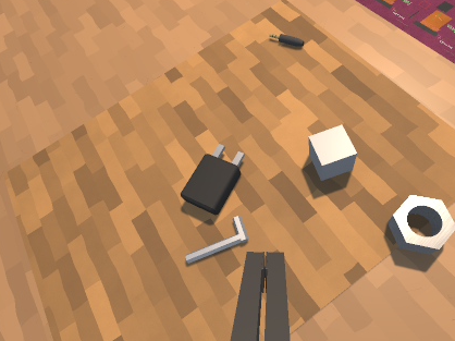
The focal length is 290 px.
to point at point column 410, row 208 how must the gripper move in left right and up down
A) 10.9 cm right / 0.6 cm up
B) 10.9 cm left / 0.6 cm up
A
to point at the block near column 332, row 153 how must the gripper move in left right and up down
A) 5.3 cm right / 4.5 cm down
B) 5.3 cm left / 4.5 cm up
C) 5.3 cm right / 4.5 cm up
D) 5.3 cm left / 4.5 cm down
C
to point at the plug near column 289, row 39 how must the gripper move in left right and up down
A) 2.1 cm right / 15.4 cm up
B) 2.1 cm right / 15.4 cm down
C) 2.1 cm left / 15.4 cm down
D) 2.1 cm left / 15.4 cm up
A
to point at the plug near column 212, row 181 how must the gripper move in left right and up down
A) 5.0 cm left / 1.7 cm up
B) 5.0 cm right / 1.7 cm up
A
